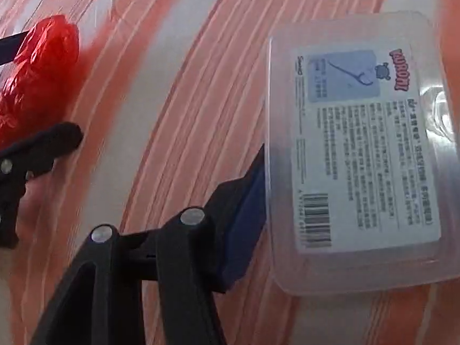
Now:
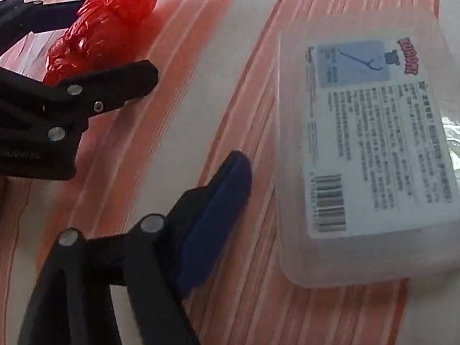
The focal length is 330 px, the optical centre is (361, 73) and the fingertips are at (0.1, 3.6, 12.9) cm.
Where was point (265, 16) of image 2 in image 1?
[174, 73]
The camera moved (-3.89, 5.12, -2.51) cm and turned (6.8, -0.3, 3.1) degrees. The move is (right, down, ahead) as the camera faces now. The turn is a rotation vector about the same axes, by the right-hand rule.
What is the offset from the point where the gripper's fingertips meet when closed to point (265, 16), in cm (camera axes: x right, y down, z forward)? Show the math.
In image 1: (174, 73)
Lens distortion: significant, but it mostly cancels in the depth
With the camera's turn undone = (174, 73) rotated by (-6.8, 0.3, -3.1) degrees = (176, 122)
Shift in y = 122 − 16 = 106 px
Pixels from centre = 122 − 73 = 49 px
Depth = (focal length × move down − pixels from centre × move ahead) / shift = (330 × 5.12 − 49 × (-2.51)) / 106 = (1689.6 − (-122.99)) / 106 = 1812.59 / 106 = 17.1 cm
Right of the camera ≈ -5.2 cm
Down from the camera ≈ -3.0 cm
From the fingertips = (right, down, depth) − fingertips = (-5.2, -3.0, 17.1) − (0.1, 3.6, 12.9) = (-5.3, -6.6, 4.2) cm
If I closed now, would that point be between the fingertips? no
